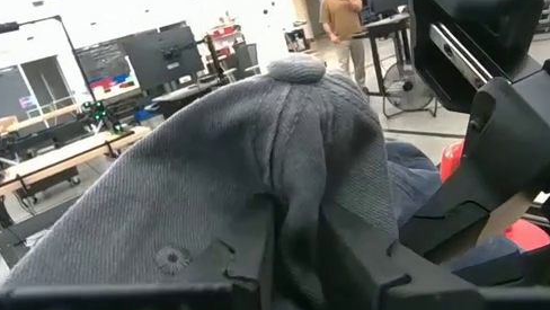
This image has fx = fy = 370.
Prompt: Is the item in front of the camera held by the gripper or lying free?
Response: It is held between the gripper's fingers.

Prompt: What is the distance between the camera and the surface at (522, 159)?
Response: Maybe 10.9 cm.

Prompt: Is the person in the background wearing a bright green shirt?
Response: No, the shirt is tan.

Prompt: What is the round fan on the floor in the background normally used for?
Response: It is normally used to blow air around and keep a space cool.

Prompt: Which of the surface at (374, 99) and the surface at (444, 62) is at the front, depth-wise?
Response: The surface at (444, 62), by the look of it.

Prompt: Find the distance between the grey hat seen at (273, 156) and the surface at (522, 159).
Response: Close to 7.5 cm.

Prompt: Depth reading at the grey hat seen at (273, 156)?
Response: That's 9.7 cm.

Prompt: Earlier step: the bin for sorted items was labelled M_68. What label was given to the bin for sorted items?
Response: The bin for sorted items was labelled M_68.

